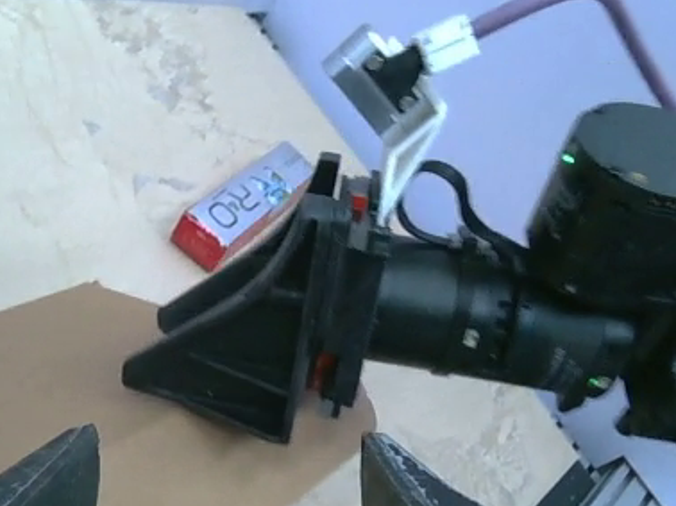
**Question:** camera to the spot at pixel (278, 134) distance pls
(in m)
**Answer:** 0.81

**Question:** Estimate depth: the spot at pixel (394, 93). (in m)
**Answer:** 0.27

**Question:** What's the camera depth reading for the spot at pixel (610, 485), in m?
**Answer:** 0.78

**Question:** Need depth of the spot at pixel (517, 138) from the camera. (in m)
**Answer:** 0.82

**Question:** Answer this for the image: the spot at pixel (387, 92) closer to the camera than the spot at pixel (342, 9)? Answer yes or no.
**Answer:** yes

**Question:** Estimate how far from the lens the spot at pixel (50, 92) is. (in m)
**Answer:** 0.64

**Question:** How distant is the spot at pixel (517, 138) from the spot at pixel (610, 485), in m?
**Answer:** 0.40

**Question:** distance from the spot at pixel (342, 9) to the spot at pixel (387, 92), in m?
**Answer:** 0.71

